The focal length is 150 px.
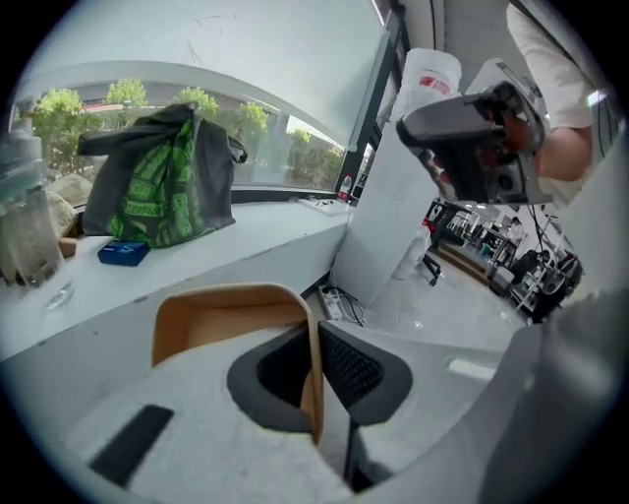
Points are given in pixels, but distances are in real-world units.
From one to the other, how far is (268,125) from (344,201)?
713mm

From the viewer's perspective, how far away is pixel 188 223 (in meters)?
0.225

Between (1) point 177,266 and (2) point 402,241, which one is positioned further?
(2) point 402,241

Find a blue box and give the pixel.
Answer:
[122,253]

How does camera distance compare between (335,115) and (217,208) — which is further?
(335,115)

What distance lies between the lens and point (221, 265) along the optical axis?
8.65 inches

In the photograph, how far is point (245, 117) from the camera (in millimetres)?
410

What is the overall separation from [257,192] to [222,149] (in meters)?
0.260

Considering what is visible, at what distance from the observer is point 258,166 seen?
58.1 cm

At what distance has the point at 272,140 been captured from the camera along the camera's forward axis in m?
0.558

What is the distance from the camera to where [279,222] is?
439 mm

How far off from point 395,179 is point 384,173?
0.049 metres

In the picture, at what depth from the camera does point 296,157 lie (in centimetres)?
71.4

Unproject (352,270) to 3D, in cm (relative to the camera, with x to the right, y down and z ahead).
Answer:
(18.7, 10.7, 72.1)

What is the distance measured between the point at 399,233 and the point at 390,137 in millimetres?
390

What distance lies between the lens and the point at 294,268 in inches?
17.27

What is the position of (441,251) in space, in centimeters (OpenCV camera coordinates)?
(222.5, 4.7, 213.3)

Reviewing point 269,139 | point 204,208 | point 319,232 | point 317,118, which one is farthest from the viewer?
point 317,118
